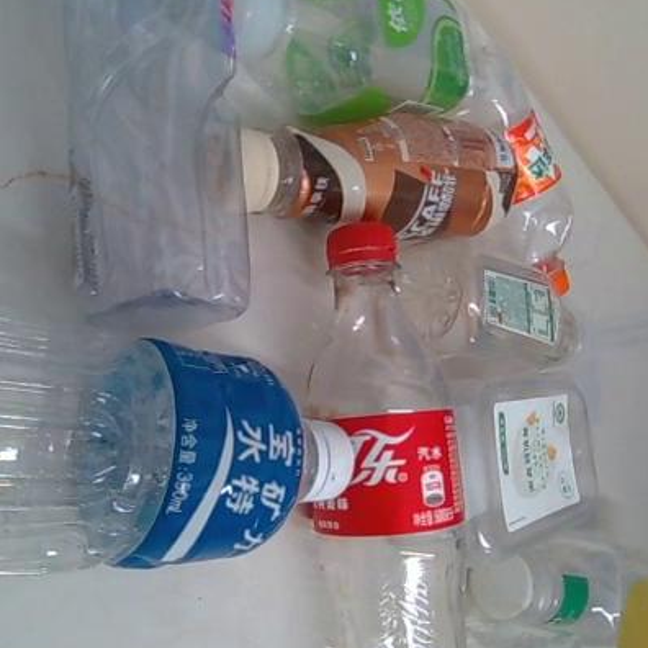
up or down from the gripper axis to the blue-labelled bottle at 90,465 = down
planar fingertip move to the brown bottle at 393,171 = 42 millimetres to the right and 31 millimetres up
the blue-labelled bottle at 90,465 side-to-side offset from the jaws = 62 millimetres to the left
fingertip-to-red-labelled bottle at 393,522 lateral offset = 37 millimetres to the right
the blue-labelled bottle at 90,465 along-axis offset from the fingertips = 94 millimetres
